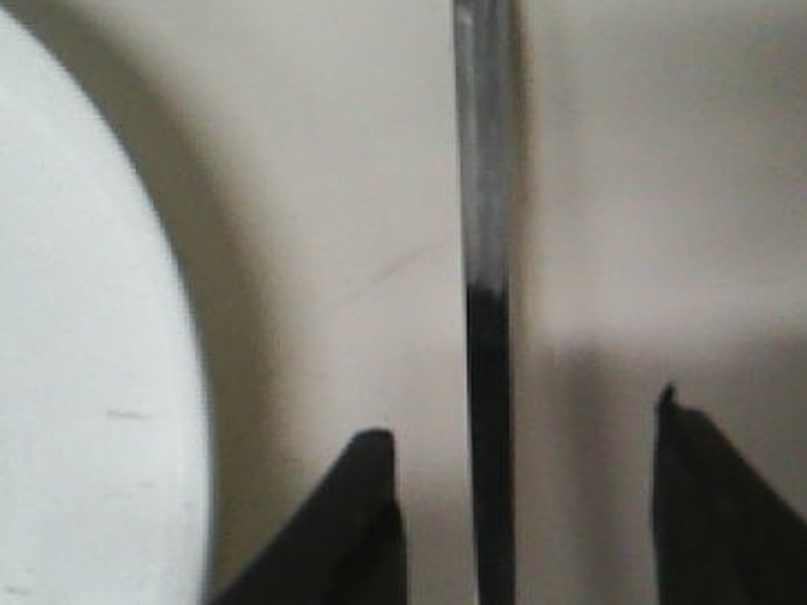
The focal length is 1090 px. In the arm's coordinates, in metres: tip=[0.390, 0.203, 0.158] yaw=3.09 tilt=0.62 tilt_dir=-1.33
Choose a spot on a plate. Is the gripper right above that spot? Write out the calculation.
Plate: pixel (10, 428)
Spot straight below the gripper: (593, 491)
Error right in the image ≈ -0.090 m
Error up in the image ≈ 0.011 m
Image right, in the arm's axes = (cos(yaw), sin(yaw)) = (cos(3.09), sin(3.09)) = (-0.999, 0.052)
Image up, in the arm's axes = (-sin(yaw), cos(yaw)) = (-0.052, -0.999)
Move = error right · image right + error up · image up = -0.090 · (-0.999, 0.052) + 0.011 · (-0.052, -0.999) = (0.089, -0.016) m
Goal = tip + move = (0.390, 0.203) + (0.089, -0.016) = (0.479, 0.187) m
Length of the move = √(0.089² + (-0.016)²) = 0.090 m
Lined up (within 0.02 m)? 0.090 ≥ 0.02, so no
